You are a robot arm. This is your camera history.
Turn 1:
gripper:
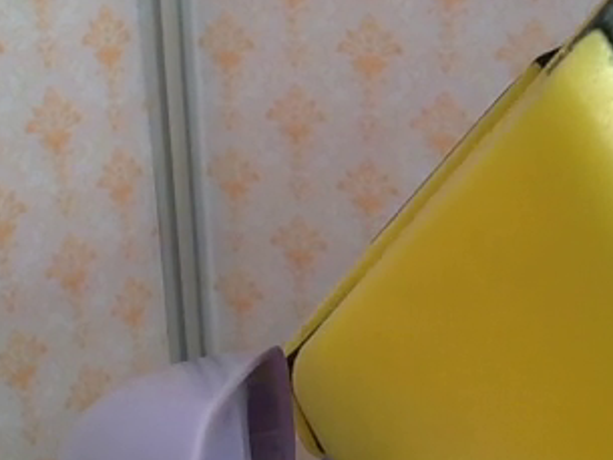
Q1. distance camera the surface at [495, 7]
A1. 63.2 cm.

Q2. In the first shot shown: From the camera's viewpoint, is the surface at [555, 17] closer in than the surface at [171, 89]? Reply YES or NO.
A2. YES.

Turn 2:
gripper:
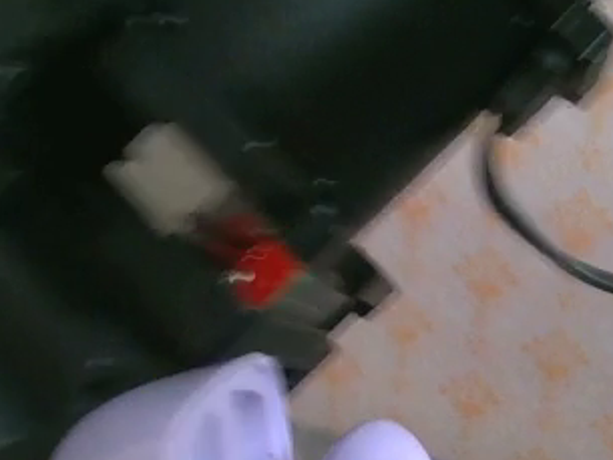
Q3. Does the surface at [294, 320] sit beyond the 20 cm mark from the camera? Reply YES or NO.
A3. NO.

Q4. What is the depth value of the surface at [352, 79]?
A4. 9.6 cm.

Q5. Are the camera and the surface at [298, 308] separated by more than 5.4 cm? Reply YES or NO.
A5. YES.

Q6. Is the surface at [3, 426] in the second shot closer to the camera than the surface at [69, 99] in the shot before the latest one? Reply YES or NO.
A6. YES.

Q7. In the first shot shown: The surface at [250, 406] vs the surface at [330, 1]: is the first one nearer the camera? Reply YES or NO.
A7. YES.

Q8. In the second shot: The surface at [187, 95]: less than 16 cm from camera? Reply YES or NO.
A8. YES.

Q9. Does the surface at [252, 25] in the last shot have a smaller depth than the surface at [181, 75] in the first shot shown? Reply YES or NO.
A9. YES.

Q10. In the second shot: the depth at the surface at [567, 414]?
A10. 68.3 cm.

